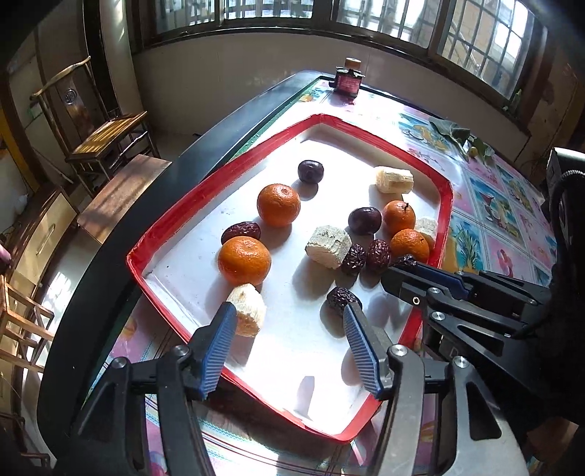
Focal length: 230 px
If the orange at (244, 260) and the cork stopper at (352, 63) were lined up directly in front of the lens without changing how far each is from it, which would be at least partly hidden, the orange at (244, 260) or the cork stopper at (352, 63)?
the cork stopper
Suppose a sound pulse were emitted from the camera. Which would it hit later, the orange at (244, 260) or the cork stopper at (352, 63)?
the cork stopper
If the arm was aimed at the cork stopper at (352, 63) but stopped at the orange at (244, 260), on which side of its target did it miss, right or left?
left
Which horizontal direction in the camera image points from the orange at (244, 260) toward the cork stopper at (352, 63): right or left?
right
